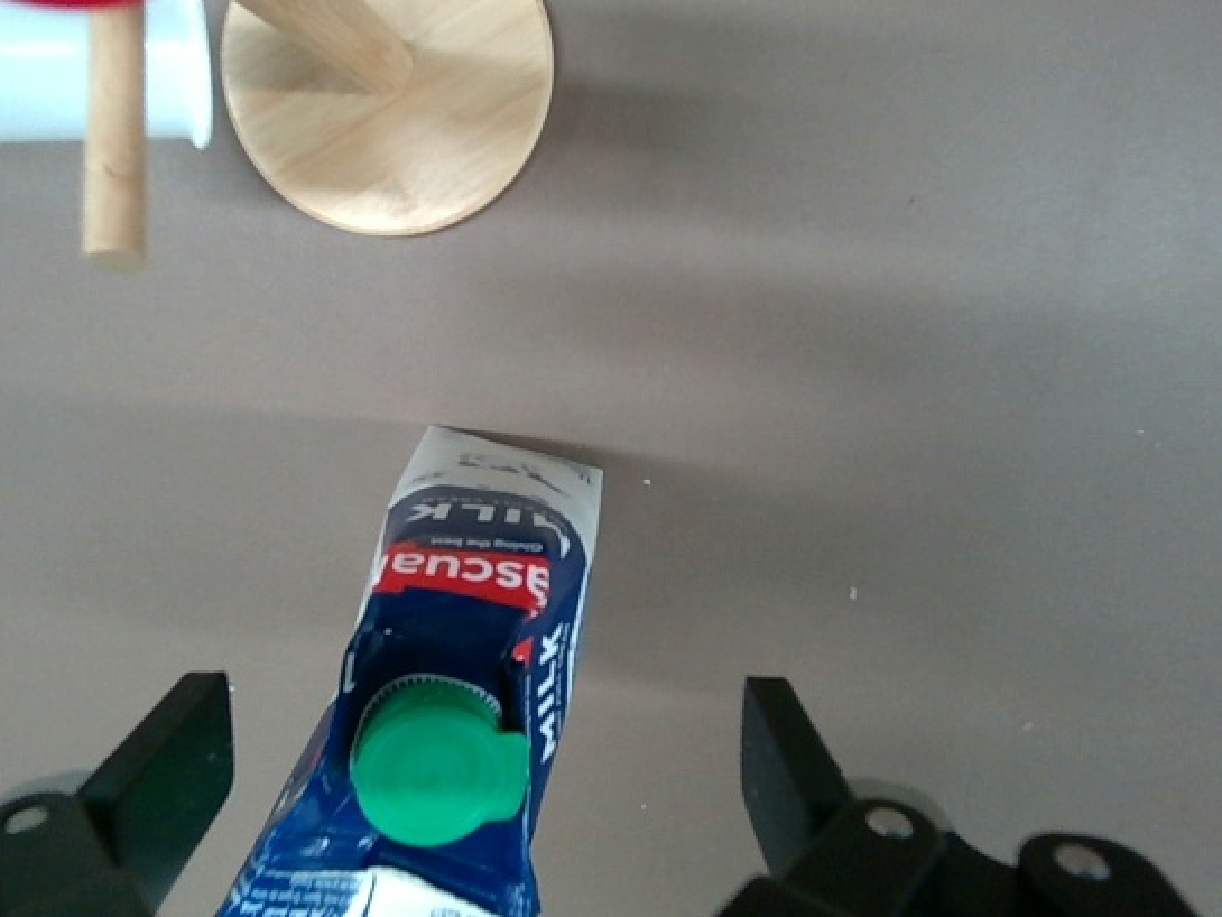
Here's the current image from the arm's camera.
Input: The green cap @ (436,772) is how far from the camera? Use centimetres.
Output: 16.9 centimetres
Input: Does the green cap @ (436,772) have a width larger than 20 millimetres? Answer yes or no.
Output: yes
